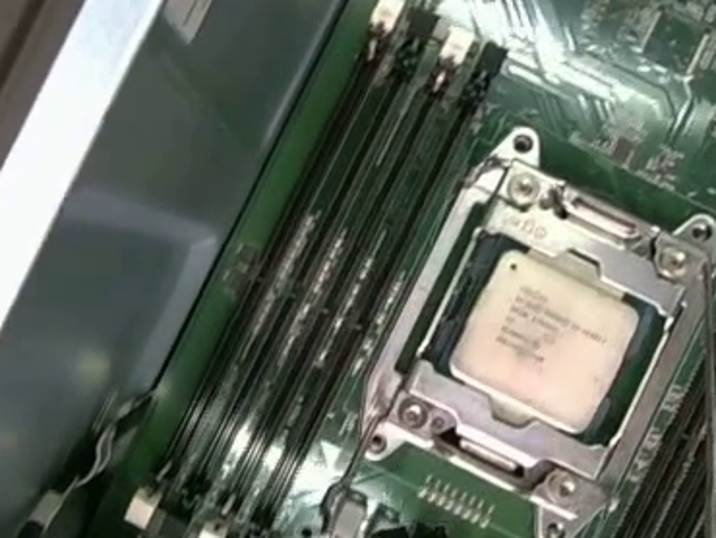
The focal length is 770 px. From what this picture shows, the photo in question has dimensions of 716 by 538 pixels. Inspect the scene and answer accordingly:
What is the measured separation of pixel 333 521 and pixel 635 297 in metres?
0.10

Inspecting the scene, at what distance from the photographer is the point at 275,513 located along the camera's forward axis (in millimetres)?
217

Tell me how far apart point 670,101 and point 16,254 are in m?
0.20

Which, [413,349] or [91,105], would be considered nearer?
[91,105]

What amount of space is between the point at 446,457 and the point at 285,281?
66 millimetres

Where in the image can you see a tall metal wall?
[95, 167]

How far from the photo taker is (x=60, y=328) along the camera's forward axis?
128 mm

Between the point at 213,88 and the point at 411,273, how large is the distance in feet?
0.31

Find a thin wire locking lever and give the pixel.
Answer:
(713, 436)

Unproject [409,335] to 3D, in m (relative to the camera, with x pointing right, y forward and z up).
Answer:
(0.014, 0.217, -0.019)

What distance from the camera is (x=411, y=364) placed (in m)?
0.21

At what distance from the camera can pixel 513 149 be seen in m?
0.22

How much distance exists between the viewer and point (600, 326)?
21.2cm

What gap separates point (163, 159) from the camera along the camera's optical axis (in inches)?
5.31

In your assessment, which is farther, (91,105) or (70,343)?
(70,343)

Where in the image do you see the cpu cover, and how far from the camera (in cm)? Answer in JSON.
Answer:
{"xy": [635, 285], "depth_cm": 21.2}

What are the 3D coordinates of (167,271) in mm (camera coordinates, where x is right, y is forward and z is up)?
(-46, 183, -1)

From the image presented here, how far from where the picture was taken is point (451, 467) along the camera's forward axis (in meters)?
0.22

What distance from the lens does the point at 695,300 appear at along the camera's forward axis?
21.7 cm
